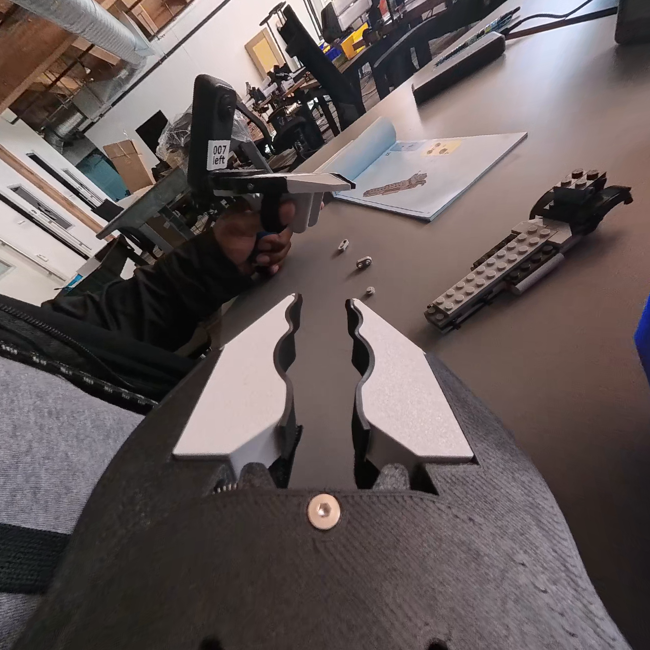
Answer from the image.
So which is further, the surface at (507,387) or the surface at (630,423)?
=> surface at (507,387)
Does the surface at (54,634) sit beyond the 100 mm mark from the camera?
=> no
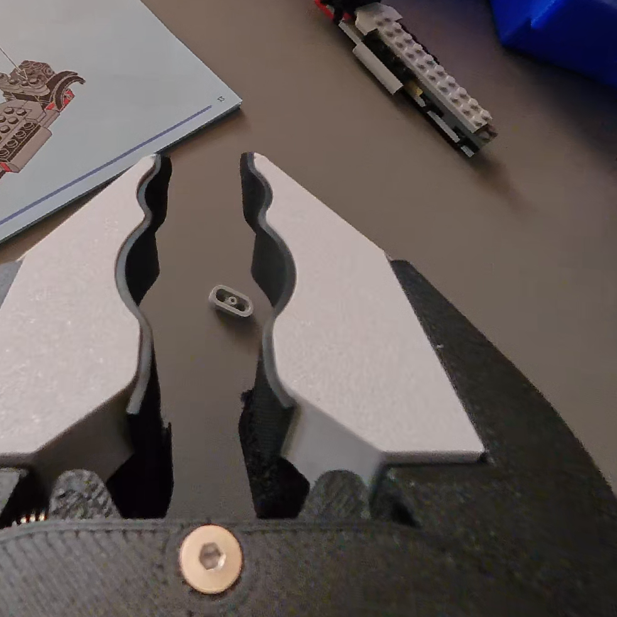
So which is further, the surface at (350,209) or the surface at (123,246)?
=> surface at (350,209)
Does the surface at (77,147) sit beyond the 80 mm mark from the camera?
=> yes
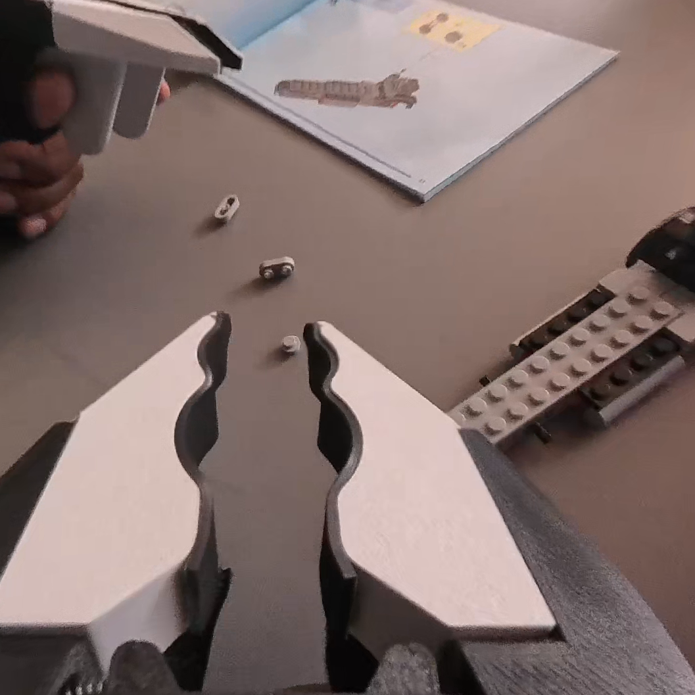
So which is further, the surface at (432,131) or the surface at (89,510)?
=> surface at (432,131)
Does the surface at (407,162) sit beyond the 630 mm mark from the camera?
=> no
